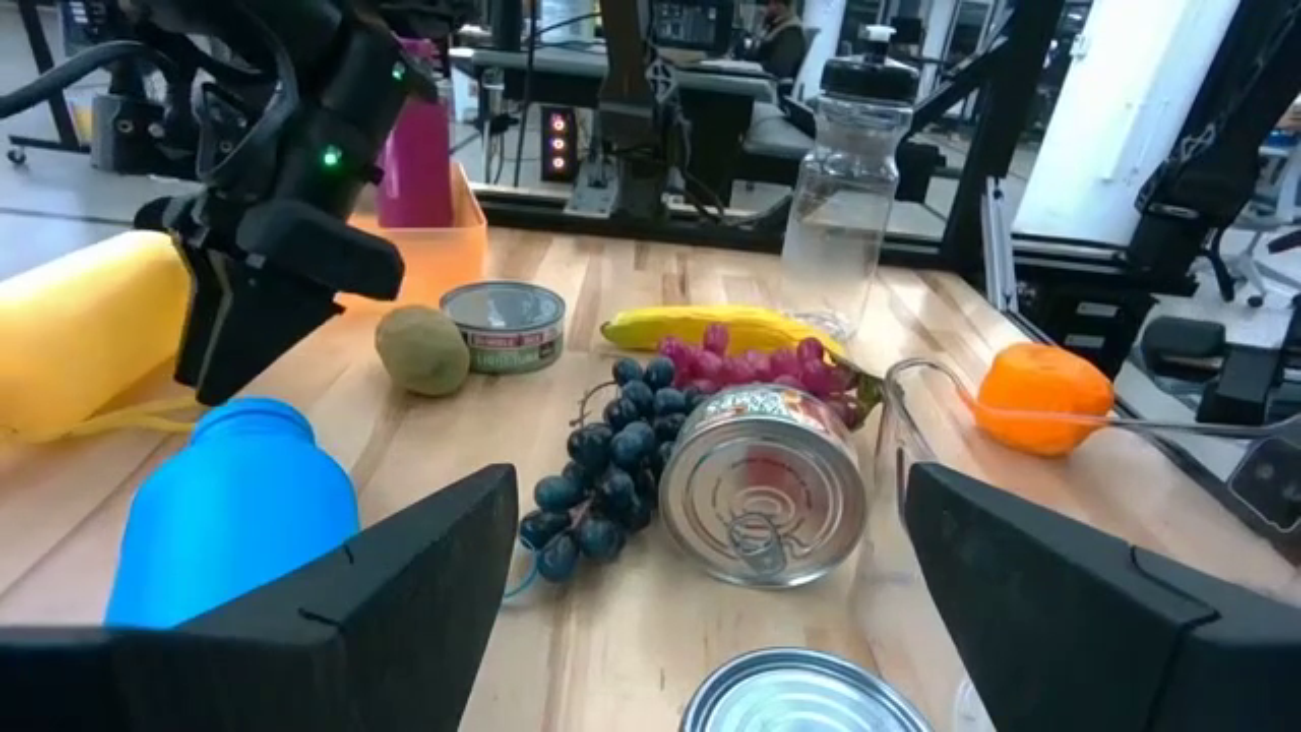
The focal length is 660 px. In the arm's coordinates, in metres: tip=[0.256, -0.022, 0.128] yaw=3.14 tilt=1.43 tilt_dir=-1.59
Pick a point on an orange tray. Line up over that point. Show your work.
Orange tray: at (440, 257)
Going straight down, the gripper lands: below the image
Offset right in the image ≈ -0.163 m
Offset up in the image ≈ 0.384 m
Image right, in the arm's axes = (cos(yaw), sin(yaw)) = (cos(3.14), sin(3.14)) = (-1.000, 0.002)
Image up, in the arm's axes = (-sin(yaw), cos(yaw)) = (-0.002, -1.000)
Move = offset right × image right + offset up × image up = -0.163 × (-1.000, 0.002) + 0.384 × (-0.002, -1.000) = (0.162, -0.384) m
Target = tip + move = (0.256, -0.022) + (0.162, -0.384) = (0.418, -0.406) m
Length of the move = √(0.162² + (-0.384)²) = 0.417 m
Already lined up (within 0.02 m)? 0.417 ≥ 0.02, so no
